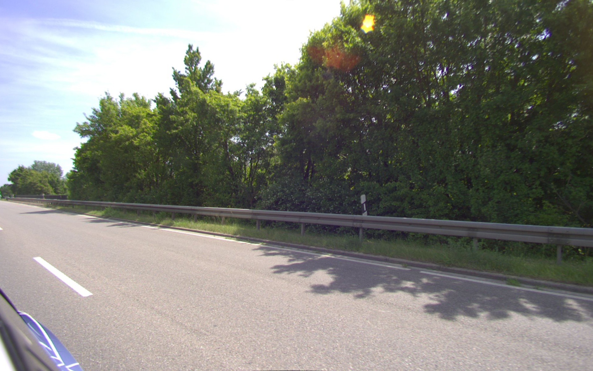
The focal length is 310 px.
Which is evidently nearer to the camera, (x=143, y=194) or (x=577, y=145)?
(x=577, y=145)

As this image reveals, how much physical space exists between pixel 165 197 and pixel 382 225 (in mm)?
17128

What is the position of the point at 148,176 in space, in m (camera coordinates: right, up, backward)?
(-10.96, 0.60, -23.58)

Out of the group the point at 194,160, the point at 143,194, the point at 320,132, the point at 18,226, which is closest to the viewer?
the point at 320,132

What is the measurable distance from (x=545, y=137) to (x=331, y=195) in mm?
6053

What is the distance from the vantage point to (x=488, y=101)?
25.5ft

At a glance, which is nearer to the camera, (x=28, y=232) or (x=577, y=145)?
(x=577, y=145)

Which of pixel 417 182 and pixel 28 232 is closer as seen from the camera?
pixel 417 182

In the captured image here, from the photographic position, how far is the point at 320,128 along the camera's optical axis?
10.5 m

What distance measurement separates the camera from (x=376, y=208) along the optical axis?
33.3 feet

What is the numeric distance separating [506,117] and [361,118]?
423cm

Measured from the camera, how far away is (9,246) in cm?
849

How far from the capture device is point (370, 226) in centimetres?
783

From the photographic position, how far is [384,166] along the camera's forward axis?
1035cm

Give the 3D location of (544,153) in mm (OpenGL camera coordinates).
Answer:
(6634, 798, -8111)

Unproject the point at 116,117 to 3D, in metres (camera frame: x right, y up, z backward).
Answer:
(-14.66, 5.42, -25.75)

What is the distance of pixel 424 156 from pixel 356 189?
253 centimetres

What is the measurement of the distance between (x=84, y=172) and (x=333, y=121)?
37.7 metres

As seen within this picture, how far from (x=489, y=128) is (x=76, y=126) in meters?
27.8

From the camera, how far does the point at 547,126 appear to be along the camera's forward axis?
306 inches

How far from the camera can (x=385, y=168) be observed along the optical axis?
10236mm

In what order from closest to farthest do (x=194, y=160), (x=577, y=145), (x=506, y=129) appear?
(x=577, y=145), (x=506, y=129), (x=194, y=160)

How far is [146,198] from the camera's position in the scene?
22.9 meters
